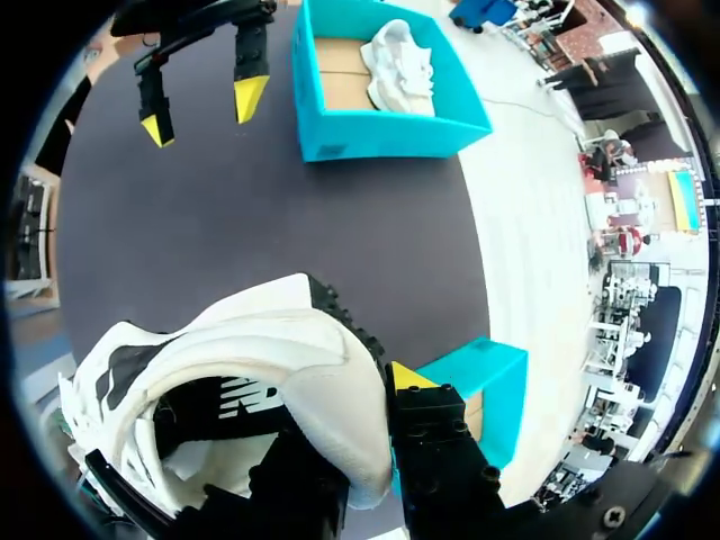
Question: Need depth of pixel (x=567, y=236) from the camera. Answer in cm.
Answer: Approximately 121.1 cm.

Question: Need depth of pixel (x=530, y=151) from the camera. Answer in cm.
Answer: Approximately 105.6 cm.

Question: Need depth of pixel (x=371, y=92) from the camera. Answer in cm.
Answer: Approximately 35.5 cm.

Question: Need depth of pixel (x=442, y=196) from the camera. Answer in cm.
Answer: Approximately 44.5 cm.

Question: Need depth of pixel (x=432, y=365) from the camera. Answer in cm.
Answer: Approximately 43.6 cm.

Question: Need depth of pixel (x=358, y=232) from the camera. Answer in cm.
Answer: Approximately 38.2 cm.

